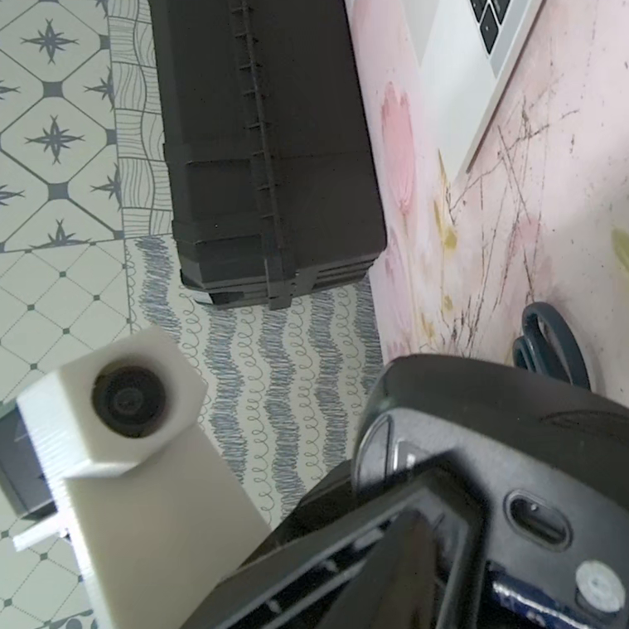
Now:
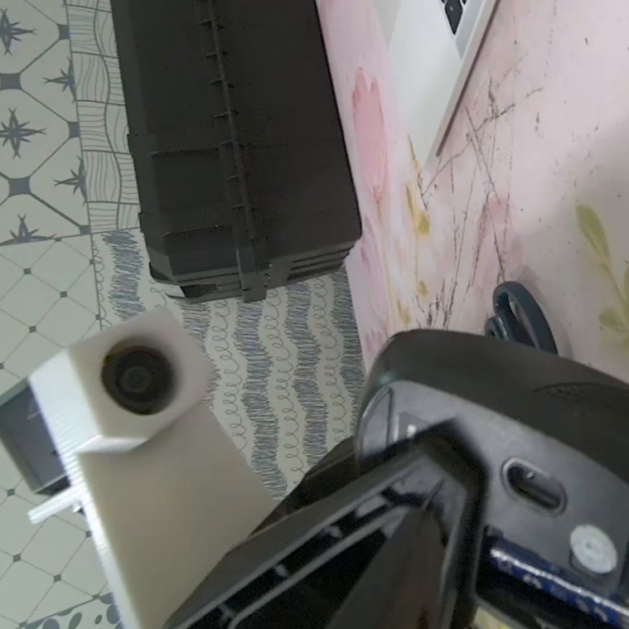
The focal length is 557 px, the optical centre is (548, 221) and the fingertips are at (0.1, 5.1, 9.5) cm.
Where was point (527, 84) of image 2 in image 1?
[562, 106]
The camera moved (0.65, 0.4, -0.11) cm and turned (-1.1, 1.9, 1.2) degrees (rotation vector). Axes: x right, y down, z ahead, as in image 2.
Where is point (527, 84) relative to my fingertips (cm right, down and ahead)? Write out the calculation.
In image 1: (562, 106)
Lens distortion: small, but non-square pixels can throw off triangulation
Estimated depth ≈ 23.9 cm
Right of the camera ≈ -0.9 cm
Down from the camera ≈ -5.5 cm
From the fingertips = (right, down, depth) − fingertips = (-0.9, -5.5, 23.9) − (0.1, 5.1, 9.5) = (-1.0, -10.6, 14.4) cm
Between the fingers? no
